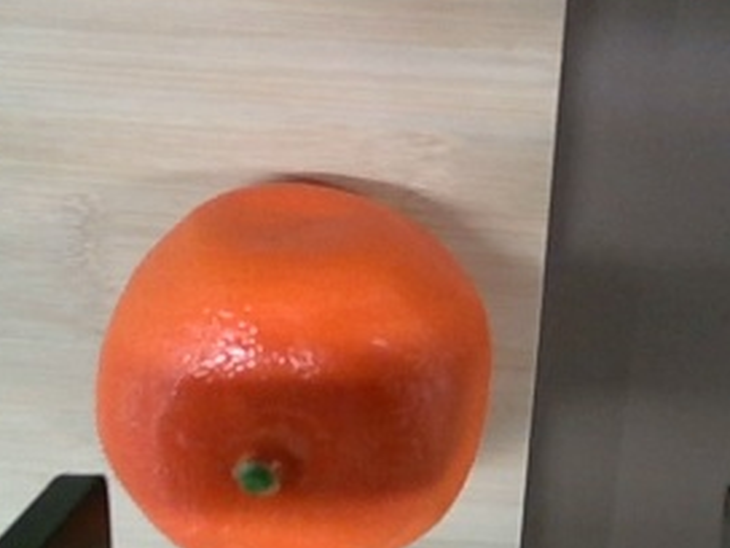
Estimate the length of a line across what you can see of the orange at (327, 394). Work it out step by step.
Physical size ≈ 7.3 cm
Edge pixels: (110, 322), (479, 445)
Apparent size = √((479 - 110)² + (445 - 322)²) = 389 px
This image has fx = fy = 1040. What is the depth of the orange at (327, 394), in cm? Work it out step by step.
Distance from the camera = focal length × physical size / apparent size = 1040 × 7.3 / 389 = 19.5 cm
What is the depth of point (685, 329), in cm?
24.8
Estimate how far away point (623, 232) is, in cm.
24.1
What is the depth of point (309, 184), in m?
0.225
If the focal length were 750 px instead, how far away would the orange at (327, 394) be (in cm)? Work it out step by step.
Distance from the camera = focal length × physical size / apparent size = 750 × 7.3 / 389 = 14.1 cm
